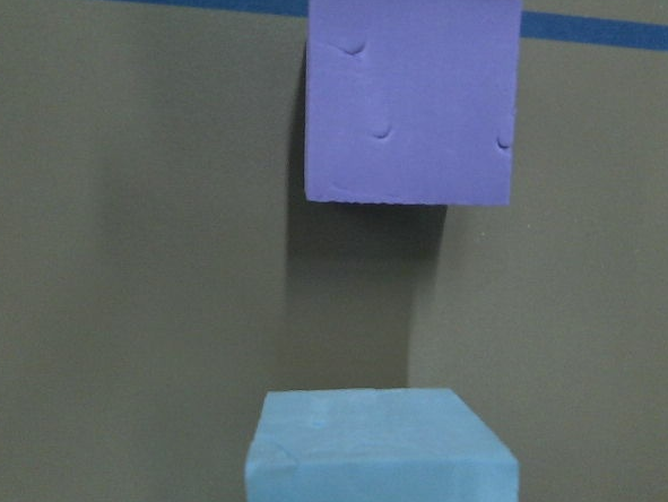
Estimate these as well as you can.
extra camera distance the spot at column 190, row 476 compared to the spot at column 398, row 127 = 7 centimeters
distance between the spot at column 190, row 476 and the spot at column 6, row 362 = 9 centimeters
viewer distance to the spot at column 658, row 92 = 22 centimeters
point-to-point distance the spot at column 256, row 345–the spot at column 658, row 92 = 20 centimeters
shallower of the spot at column 256, row 345 and the spot at column 384, row 442 = the spot at column 384, row 442
Distance (the spot at column 398, row 127, the spot at column 482, row 290) = 10 centimeters
the spot at column 482, row 290 depth value = 22 centimeters
depth to the spot at column 6, row 362 = 21 centimeters
